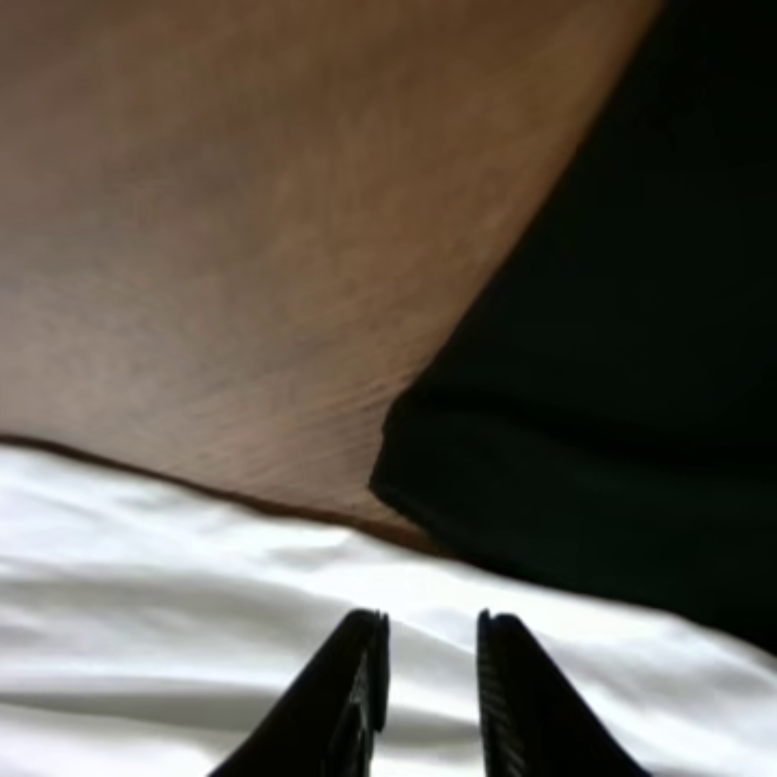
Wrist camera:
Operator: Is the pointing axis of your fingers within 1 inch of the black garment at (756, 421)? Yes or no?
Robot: no
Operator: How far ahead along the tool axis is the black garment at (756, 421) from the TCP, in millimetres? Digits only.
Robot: 81
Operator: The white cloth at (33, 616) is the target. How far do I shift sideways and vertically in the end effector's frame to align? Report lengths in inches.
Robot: left by 5.0; down by 3.4
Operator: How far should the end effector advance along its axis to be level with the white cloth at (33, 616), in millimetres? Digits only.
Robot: 96
